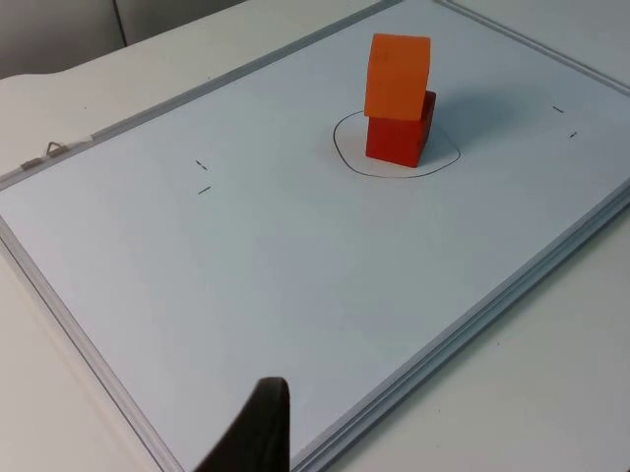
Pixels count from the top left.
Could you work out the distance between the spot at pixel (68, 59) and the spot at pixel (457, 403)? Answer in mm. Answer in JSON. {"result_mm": 631}
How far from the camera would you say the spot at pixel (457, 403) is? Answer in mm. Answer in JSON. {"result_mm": 415}
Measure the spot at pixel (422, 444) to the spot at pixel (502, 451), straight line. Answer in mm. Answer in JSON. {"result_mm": 51}
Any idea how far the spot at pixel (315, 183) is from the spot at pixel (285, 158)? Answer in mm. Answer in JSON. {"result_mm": 45}
